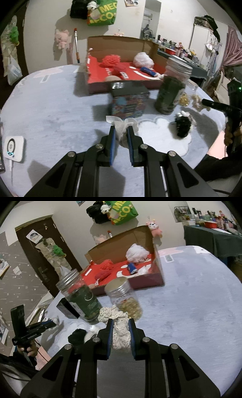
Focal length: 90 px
Q: When you look at this picture and think about how far things are from the camera, which would you say is nearer, the cardboard box near <121, 242> or the blue roll near <132, 268>?
A: The blue roll is closer.
Q: Could you estimate how far the spot at <105, 352> is from the camera in mm? Roughly is fine.
A: About 68 mm.
Q: What's the distance between the blue roll near <132, 268> and the spot at <139, 309> in mm? Roughly is fine.
A: That's roughly 183 mm.
Q: the depth at the spot at <118, 285> in mm? Roughly is fine.
A: That's 137 mm.
Q: Is the spot at <176, 245> set back farther from the camera than the dark green jar near <83, 299>?
A: Yes
Q: Tell me which of the spot at <90, 257> and the spot at <50, 275> sits nearer to the lens.
A: The spot at <90, 257>.
